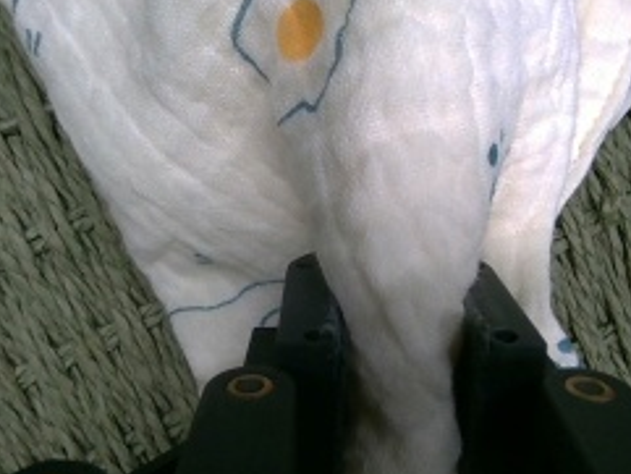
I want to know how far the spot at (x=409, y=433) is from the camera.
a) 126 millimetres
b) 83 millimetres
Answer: b
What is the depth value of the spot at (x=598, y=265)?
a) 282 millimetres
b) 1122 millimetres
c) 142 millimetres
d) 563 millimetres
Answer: c
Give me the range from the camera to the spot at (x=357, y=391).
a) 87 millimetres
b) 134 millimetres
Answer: a
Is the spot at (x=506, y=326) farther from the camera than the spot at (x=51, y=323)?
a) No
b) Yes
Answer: a
